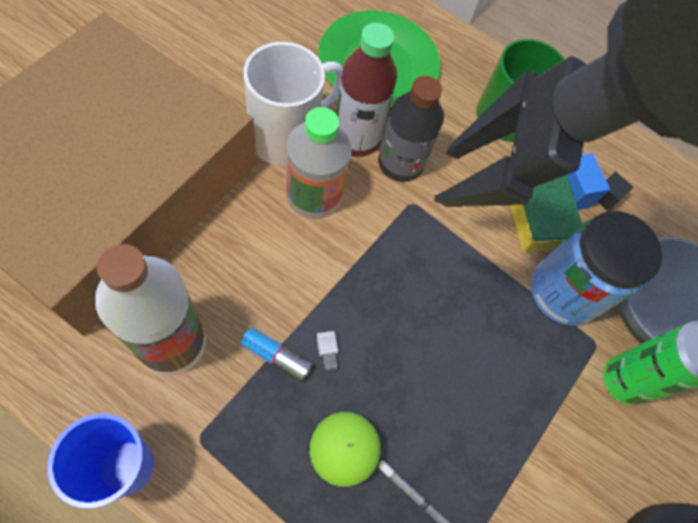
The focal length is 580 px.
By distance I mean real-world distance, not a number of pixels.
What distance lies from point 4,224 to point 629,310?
59.6cm

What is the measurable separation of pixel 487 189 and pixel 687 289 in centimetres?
40.8

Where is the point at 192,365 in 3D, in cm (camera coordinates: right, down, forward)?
(-15.1, 10.0, 57.0)

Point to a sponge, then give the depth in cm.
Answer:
(547, 216), 63.9 cm

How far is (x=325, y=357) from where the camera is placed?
22.84 inches

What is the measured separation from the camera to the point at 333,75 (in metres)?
0.710

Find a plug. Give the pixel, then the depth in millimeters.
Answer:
(327,350), 580 millimeters

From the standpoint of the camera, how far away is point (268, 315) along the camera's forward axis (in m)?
0.601

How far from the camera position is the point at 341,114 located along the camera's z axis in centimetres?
63.0

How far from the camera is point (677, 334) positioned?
1.637 feet

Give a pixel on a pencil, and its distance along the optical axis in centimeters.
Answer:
(429,509), 53.9 centimeters

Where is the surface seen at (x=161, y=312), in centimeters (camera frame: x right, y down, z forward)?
(-13.7, 3.7, 43.3)

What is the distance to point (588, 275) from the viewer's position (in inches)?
21.05

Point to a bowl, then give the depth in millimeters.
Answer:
(687, 293), 653 millimeters

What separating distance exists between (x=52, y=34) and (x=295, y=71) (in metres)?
0.311

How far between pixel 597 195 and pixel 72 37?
58.7 centimetres

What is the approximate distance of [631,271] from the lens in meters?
0.520

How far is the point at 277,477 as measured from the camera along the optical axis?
1.781 feet
